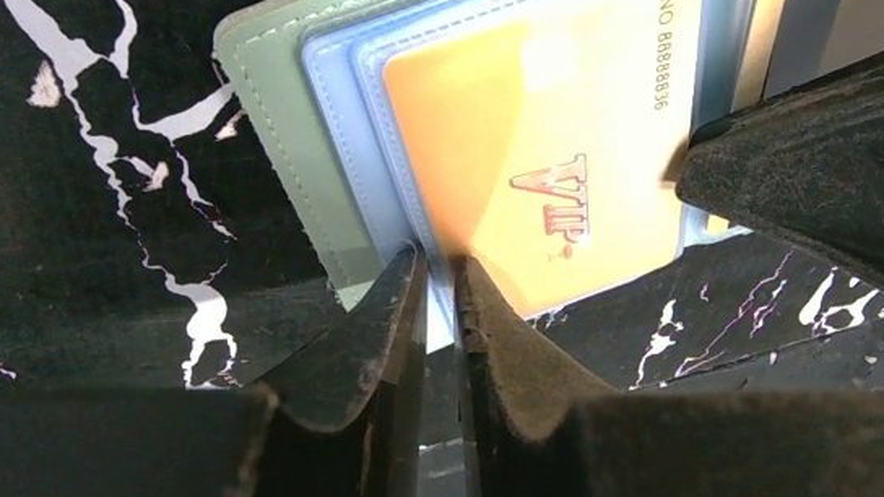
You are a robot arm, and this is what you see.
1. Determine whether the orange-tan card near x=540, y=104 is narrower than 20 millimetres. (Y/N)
N
